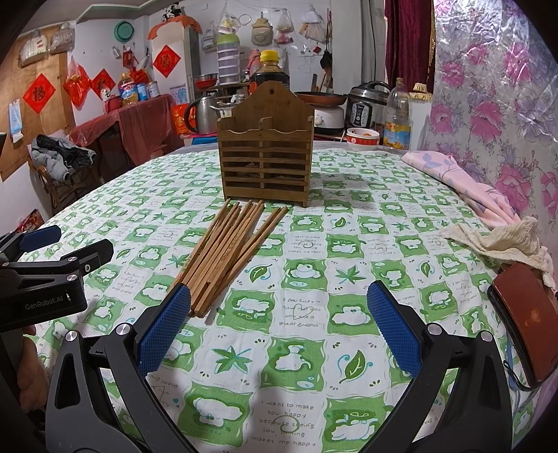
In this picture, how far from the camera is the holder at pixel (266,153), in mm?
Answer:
about 309 mm
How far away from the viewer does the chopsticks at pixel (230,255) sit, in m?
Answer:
about 0.223 m
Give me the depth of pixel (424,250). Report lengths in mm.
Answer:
about 228 mm
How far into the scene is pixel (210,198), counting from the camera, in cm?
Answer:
about 36.6 cm
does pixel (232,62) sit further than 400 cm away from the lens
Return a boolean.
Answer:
false
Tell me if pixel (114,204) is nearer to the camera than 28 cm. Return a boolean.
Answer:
false
